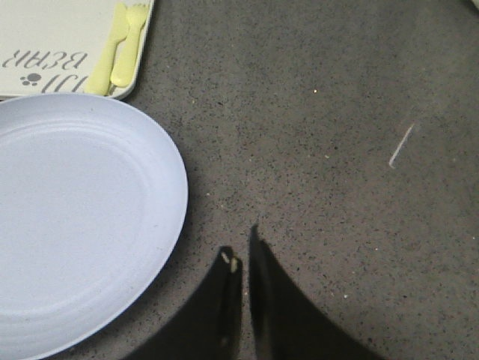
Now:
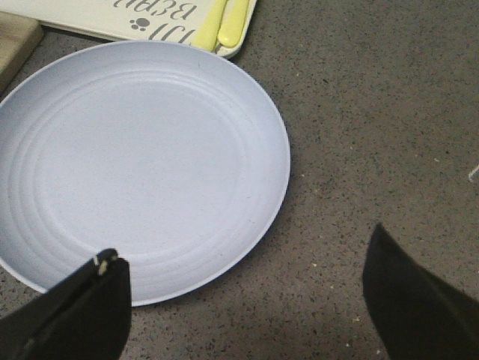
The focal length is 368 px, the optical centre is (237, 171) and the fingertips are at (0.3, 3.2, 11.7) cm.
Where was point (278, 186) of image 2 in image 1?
[179, 210]
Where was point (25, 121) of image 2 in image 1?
out of view
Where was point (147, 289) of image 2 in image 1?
[57, 339]
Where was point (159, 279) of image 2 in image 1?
[70, 325]
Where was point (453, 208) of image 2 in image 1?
[347, 197]
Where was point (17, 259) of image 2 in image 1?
out of view
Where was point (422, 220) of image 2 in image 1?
[321, 213]
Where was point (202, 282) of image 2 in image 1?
[109, 319]
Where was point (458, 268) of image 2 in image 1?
[358, 249]
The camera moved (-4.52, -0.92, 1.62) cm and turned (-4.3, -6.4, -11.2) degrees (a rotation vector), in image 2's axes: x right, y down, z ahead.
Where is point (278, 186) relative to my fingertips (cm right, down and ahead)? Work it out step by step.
Match in image 1: (179, 210)
Lens distortion: small
Without the rotation = (179, 210) rotated by (4.3, 6.4, 11.2) degrees = (217, 174)
Shift in x = 217 - 278 = -61 px
Pixels from centre = 217 - 237 = -20 px
Depth = (focal length * move right - pixels from centre * move ahead) / shift = (368 * (-4.52) - (-20) * 1.62) / (-61) = (-1663.36 - (-32.4)) / (-61) = -1630.96 / (-61) = 26.7 cm
Right of the camera = (x - centre x) * depth / focal length = (278 - 237) * 26.7 / 368 = 3.0 cm
Down from the camera = (y - centre y) * depth / focal length = (186 - 171) * 26.7 / 368 = 1.1 cm
Offset = (right, down, depth) - fingertips = (3.0, 1.1, 26.7) - (0.3, 3.2, 11.7) = (2.7, -2.1, 15.0) cm
Between the fingers? no
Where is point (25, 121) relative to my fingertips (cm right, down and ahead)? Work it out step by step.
Match in image 1: out of view, so can't triangulate
Depth: about 29.4 cm
Right of the camera: about -16.7 cm
Down from the camera: about -4.0 cm
Offset = (right, down, depth) - fingertips = (-16.7, -4.0, 29.4) - (0.3, 3.2, 11.7) = (-17.0, -7.2, 17.7) cm
Between the fingers? no
